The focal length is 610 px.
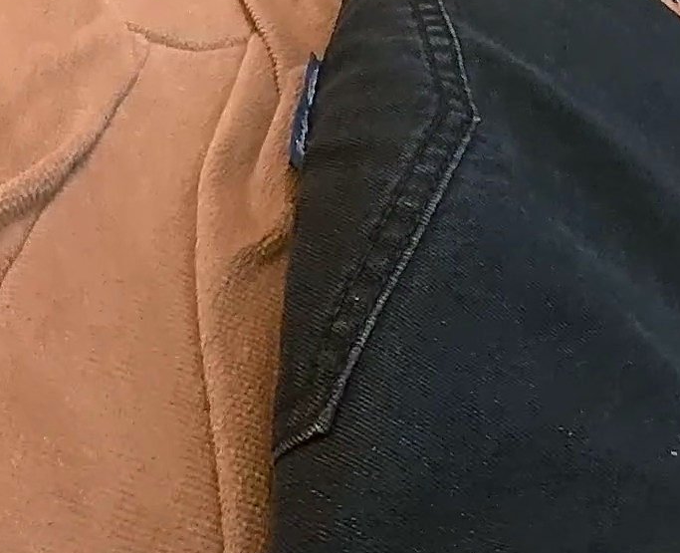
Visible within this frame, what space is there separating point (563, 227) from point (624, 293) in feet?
0.068

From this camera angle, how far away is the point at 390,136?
132 millimetres

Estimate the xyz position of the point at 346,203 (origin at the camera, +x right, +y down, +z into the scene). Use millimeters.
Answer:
(1, -15, 127)

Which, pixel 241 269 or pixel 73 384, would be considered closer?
pixel 73 384

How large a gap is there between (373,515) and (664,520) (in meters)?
0.063

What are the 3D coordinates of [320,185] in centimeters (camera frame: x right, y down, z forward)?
(-0.5, -2.0, 13.7)

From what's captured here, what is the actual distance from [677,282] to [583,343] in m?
0.046

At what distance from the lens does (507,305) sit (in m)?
0.114

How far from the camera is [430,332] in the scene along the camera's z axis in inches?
4.32

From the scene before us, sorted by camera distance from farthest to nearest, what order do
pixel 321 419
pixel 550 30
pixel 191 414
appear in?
pixel 550 30, pixel 191 414, pixel 321 419

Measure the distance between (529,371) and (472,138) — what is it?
0.052m

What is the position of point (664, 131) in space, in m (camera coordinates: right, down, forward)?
(0.094, -0.048, 0.162)

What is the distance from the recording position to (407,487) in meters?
0.099

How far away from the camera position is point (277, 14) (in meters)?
0.206

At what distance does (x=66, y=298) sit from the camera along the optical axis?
0.127 m

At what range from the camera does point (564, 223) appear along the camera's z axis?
0.423 ft

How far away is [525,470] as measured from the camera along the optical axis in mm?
104

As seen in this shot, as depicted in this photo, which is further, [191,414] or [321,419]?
[191,414]

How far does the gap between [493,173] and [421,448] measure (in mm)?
59

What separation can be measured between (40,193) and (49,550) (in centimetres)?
8.2

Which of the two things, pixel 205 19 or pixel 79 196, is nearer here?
pixel 79 196

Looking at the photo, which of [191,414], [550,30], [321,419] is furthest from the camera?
[550,30]

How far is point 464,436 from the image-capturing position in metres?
0.104
